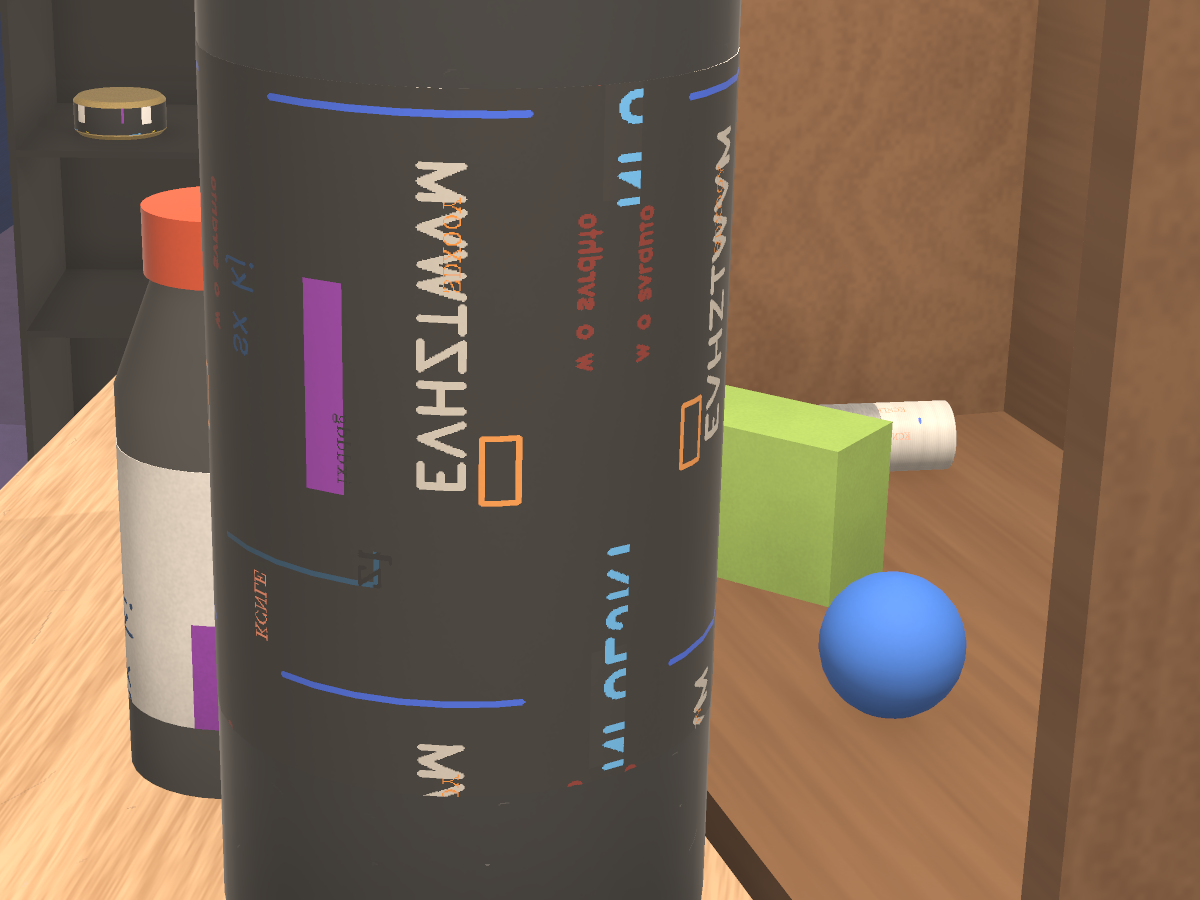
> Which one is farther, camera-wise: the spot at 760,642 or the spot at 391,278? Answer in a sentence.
Out of the spot at 760,642 and the spot at 391,278, the one further from the camera is the spot at 760,642.
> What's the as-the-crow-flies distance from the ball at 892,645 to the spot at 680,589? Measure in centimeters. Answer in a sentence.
Going straight from the ball at 892,645 to the spot at 680,589 covers 8.8 cm.
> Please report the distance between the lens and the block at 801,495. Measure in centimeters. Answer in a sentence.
Relative to the camera, the block at 801,495 sits at a depth of 52.6 cm.
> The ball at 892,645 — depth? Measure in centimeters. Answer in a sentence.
Judging by eye, the ball at 892,645 is 46.0 cm from the camera.
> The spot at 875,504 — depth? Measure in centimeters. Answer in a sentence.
From the viewpoint of this photo, the spot at 875,504 is 54.0 cm away.
